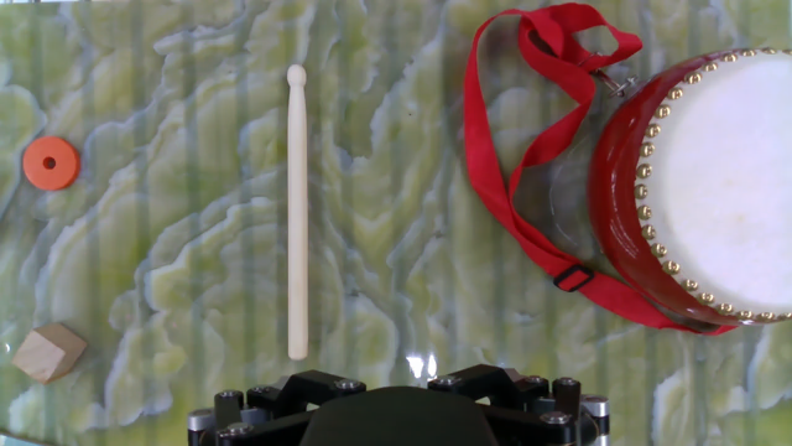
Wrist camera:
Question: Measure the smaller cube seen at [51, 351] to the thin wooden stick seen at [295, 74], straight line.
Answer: That's roughly 27.4 centimeters.

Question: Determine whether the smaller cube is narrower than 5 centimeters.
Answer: yes

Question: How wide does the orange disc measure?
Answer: Probably around 4.4 centimeters.

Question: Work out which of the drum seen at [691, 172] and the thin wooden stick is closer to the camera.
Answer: Closer: the drum

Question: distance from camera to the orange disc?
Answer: I'd estimate 44.0 centimeters.

